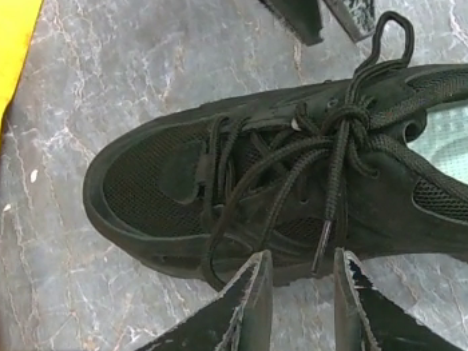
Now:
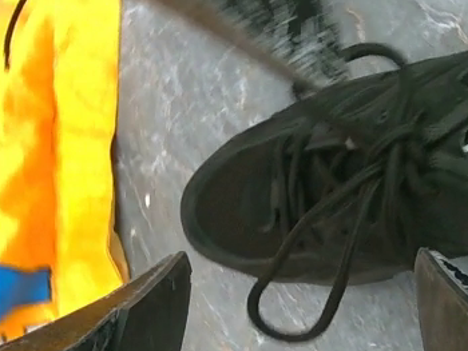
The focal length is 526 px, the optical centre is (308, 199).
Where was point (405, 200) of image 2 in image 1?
[342, 180]
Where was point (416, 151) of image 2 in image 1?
[363, 132]
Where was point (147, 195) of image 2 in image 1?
[35, 170]
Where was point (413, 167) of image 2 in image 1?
[355, 148]
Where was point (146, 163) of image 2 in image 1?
[41, 137]
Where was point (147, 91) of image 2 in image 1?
[60, 65]
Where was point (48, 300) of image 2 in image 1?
out of view
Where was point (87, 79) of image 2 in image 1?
out of view
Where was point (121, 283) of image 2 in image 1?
out of view
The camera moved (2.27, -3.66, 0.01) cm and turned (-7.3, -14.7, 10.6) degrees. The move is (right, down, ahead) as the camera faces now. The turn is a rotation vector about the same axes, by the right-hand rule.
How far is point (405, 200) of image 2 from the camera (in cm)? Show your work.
In image 1: (342, 180)
Lens distortion: small
Corrected for the turn = (342, 180) rotated by (7.3, 14.7, -10.6) degrees = (473, 90)
Shift in y = 90 - 200 = -110 px
Pixels from centre = 90 - 199 = -109 px
Depth = (focal length · move down - pixels from centre · move ahead) / shift = (526 · (-3.66) - (-109) · 0.01) / (-110) = (-1925.16 - (-1.09)) / (-110) = -1924.07 / (-110) = 17.5 cm
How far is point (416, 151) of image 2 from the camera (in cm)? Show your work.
In image 1: (363, 132)
Lens distortion: small
Corrected for the turn = (363, 132) rotated by (7.3, 14.7, -10.6) degrees = (488, 33)
Shift in y = 33 - 151 = -118 px
Pixels from centre = 33 - 199 = -166 px
Depth = (focal length · move down - pixels from centre · move ahead) / shift = (526 · (-3.66) - (-166) · 0.01) / (-118) = (-1925.16 - (-1.66)) / (-118) = -1923.5 / (-118) = 16.3 cm
